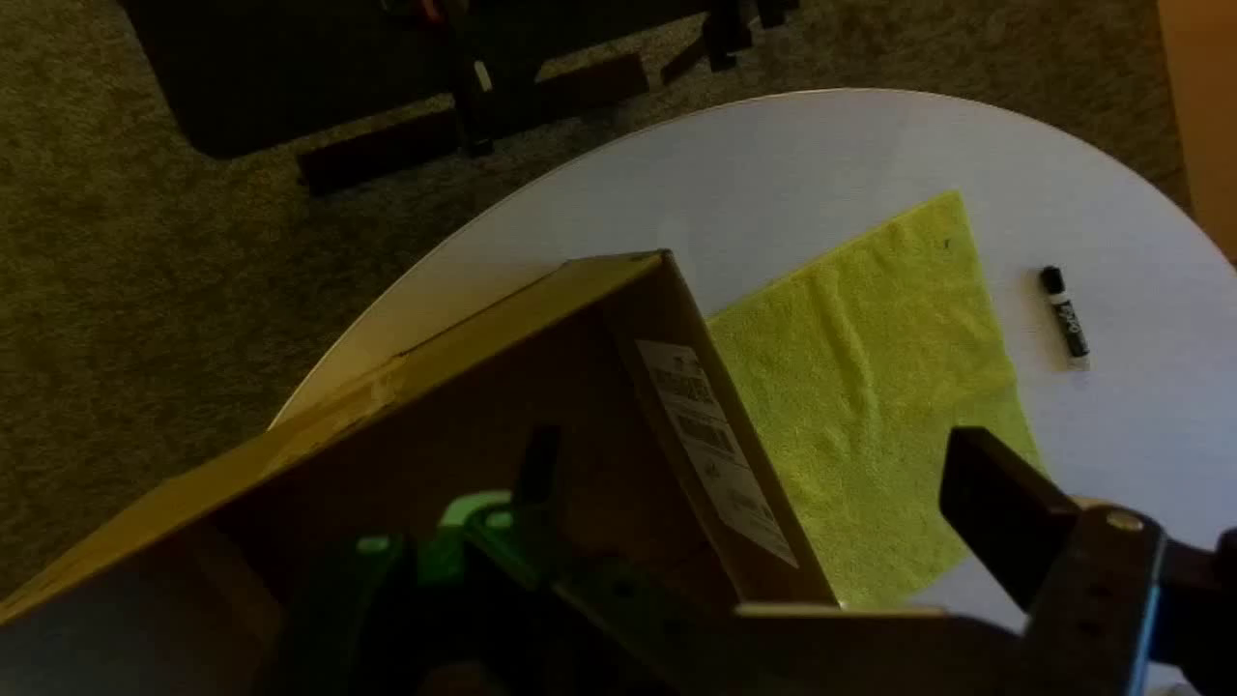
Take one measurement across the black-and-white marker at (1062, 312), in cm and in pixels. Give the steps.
Physical size ≈ 11.4 cm
Opposite edges: (1046, 266), (1081, 363)
Apparent size = sqrt((1081 - 1046)^2 + (363 - 266)^2) = 103 px
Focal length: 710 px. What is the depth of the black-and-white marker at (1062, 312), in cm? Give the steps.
Depth = focal length * physical size / apparent size = 710 * 11.4 / 103 = 78.6 cm
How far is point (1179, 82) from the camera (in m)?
1.648
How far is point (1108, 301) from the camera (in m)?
0.751
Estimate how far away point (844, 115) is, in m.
0.659
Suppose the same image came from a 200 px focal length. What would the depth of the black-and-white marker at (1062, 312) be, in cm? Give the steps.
Depth = focal length * physical size / apparent size = 200 * 11.4 / 103 = 22.1 cm
